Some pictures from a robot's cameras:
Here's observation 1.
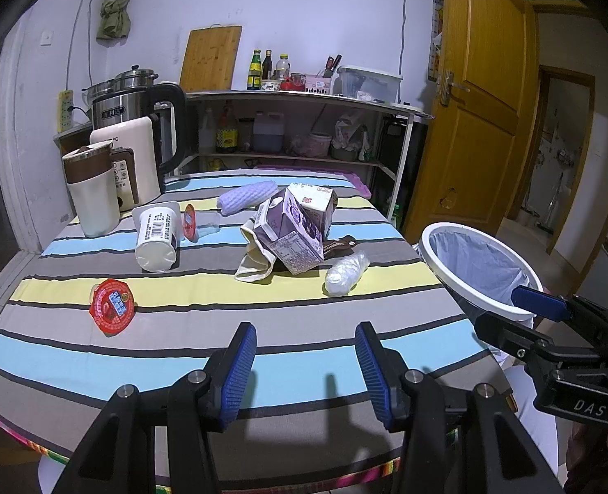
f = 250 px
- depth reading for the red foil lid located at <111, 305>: 160 millimetres
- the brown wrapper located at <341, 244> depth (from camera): 288 millimetres
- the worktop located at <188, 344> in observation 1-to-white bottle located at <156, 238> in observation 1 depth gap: 46 millimetres
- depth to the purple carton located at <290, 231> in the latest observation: 219 millimetres
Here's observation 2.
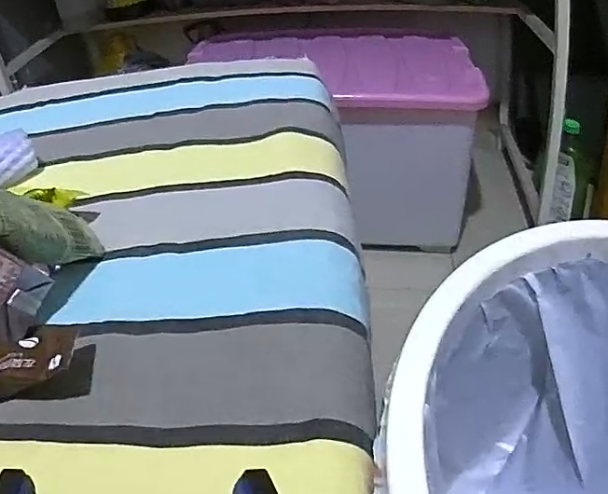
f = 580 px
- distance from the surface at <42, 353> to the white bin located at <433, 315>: 132 millimetres
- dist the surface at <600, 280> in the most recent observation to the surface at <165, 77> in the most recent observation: 304 millimetres
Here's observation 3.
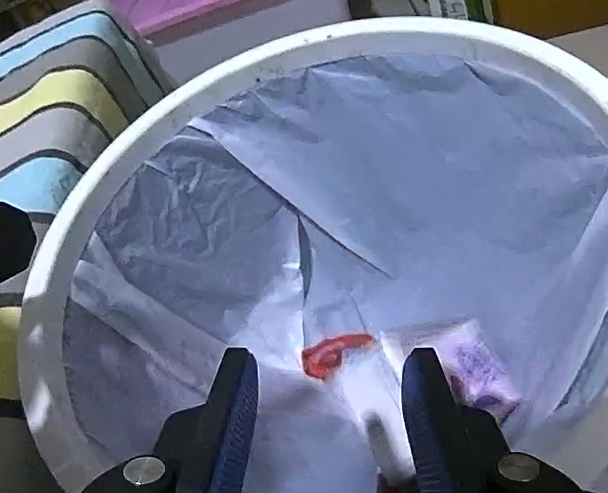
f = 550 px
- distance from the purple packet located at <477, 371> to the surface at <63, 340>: 177 millimetres
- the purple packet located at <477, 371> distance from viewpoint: 239 millimetres
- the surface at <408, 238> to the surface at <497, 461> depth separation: 200 millimetres
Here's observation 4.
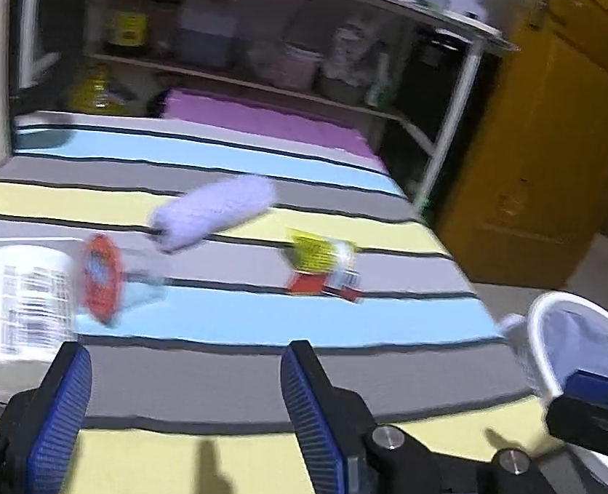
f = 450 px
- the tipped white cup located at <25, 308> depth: 147 millimetres
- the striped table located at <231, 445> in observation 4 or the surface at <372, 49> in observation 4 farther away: the surface at <372, 49> in observation 4
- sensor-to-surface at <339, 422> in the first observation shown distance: 132 millimetres
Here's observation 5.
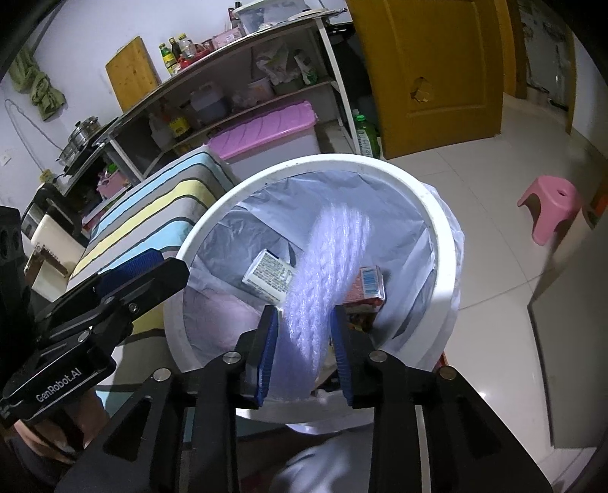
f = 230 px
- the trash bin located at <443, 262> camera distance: 109 millimetres
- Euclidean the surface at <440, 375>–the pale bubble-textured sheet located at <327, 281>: 77 millimetres
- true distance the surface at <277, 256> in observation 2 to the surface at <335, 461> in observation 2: 93 millimetres
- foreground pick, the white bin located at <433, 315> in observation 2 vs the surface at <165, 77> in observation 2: the white bin located at <433, 315> in observation 2
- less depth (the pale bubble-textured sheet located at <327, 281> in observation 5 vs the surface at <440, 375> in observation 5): the surface at <440, 375> in observation 5
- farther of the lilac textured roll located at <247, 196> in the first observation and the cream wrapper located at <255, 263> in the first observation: the lilac textured roll
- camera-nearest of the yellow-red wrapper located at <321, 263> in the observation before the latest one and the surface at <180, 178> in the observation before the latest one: the yellow-red wrapper located at <321, 263> in the observation before the latest one
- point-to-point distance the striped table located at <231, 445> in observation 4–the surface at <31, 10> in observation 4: 321 millimetres
